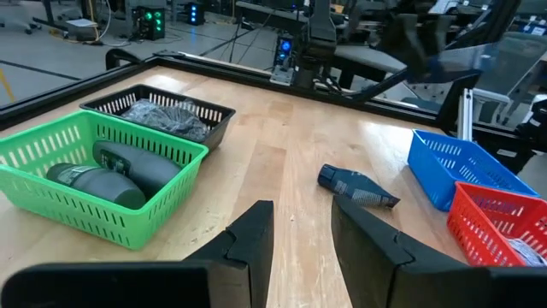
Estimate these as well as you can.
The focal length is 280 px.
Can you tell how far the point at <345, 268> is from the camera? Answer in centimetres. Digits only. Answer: 8.9
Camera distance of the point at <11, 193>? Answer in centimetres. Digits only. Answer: 22.8
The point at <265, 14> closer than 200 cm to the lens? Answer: Yes
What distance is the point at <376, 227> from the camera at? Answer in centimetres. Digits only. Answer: 7.7
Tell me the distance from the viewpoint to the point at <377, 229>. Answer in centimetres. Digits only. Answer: 7.5
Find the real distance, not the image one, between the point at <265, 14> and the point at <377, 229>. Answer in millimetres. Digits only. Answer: 1258
